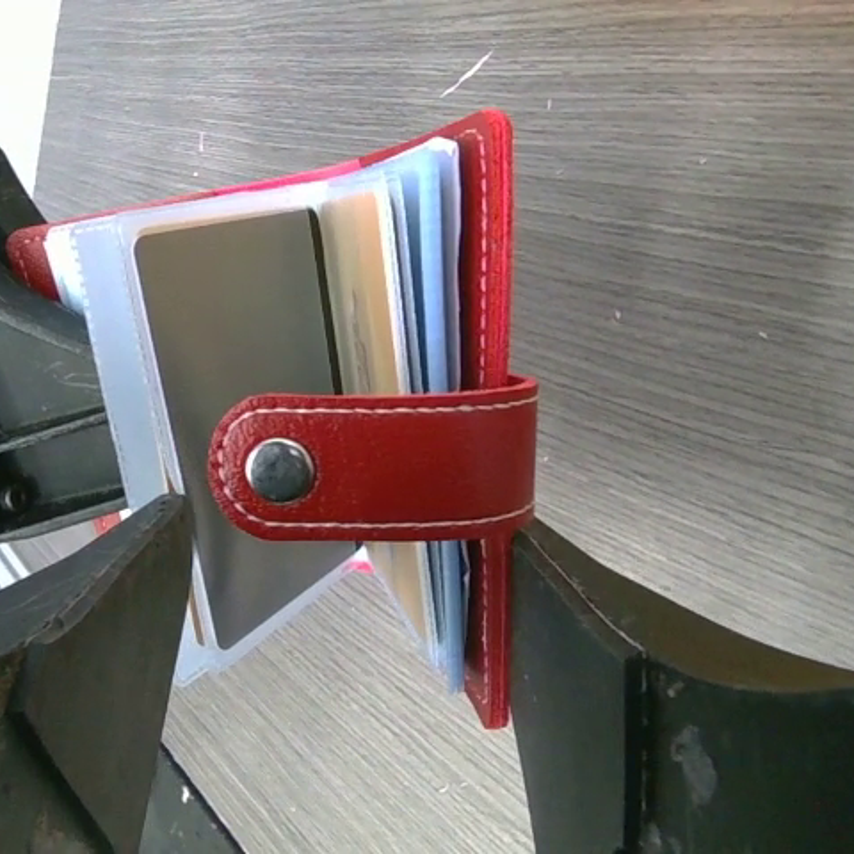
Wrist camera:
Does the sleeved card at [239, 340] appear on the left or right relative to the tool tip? Left!
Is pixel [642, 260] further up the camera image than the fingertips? Yes.
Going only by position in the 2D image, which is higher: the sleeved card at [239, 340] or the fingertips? In the 2D image, the sleeved card at [239, 340] appears higher than the fingertips.
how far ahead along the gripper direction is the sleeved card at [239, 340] That'd be 15mm.
